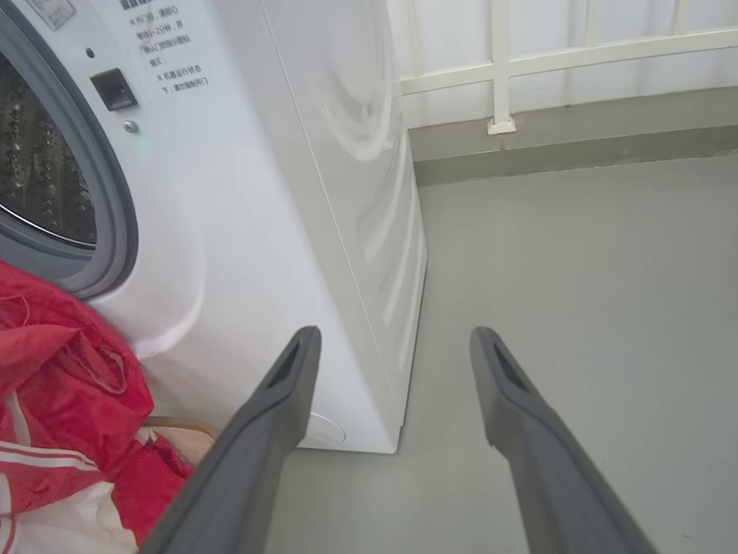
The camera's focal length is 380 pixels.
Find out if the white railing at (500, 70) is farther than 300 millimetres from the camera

Yes

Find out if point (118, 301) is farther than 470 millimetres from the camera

No

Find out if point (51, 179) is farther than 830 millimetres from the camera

No

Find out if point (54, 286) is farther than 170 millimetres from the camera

Yes

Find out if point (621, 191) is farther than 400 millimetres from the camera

Yes

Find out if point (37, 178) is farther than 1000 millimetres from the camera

No

